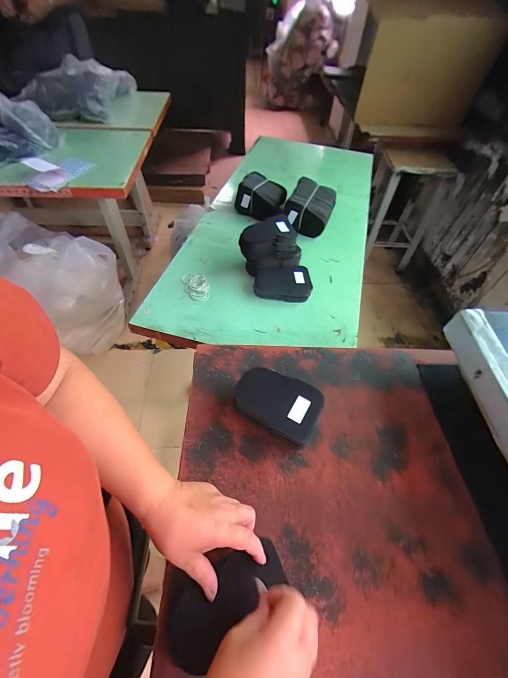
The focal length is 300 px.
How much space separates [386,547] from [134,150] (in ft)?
4.783

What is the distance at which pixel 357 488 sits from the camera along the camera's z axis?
1.458 feet

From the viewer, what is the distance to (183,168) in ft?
7.345

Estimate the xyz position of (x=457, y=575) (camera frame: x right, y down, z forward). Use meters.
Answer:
(0.259, 0.302, 0.381)

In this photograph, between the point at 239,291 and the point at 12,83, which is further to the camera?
the point at 12,83

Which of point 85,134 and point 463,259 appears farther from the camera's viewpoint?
point 463,259

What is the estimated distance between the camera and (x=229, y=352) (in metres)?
0.569

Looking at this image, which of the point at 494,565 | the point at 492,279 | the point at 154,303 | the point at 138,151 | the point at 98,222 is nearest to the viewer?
the point at 494,565

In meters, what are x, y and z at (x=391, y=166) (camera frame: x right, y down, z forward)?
(0.681, -0.850, 1.477)

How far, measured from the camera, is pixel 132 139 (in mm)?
1229

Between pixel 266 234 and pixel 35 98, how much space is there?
126.7 centimetres

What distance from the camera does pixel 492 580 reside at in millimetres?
374

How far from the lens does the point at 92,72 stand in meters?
1.194

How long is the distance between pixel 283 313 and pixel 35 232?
4.206 feet

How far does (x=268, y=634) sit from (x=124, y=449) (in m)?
0.223

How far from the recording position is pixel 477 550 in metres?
0.394

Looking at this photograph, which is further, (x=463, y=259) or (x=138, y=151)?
(x=463, y=259)

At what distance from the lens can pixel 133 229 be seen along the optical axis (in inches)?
76.21

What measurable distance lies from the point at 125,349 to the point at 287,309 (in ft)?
3.591

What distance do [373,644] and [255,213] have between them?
3.194 feet

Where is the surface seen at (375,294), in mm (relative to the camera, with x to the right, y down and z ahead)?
(748, -273, 1842)

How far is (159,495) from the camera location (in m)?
0.339

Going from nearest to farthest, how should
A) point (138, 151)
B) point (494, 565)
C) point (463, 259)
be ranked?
point (494, 565) → point (138, 151) → point (463, 259)
